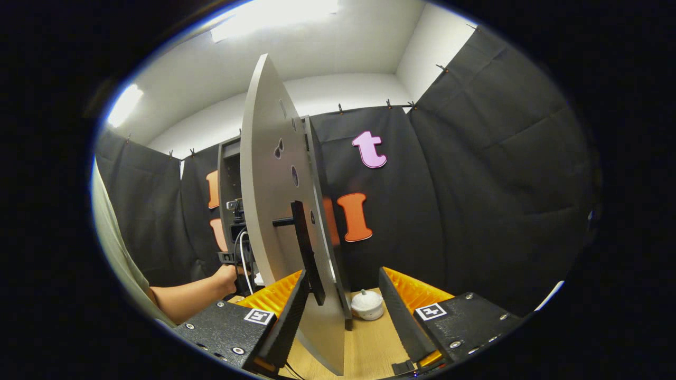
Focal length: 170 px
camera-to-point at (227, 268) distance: 24.4 cm.
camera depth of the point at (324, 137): 87.7 cm.
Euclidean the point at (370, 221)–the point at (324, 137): 56.3 cm.
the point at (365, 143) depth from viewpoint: 86.5 cm.
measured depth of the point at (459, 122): 63.8 cm.
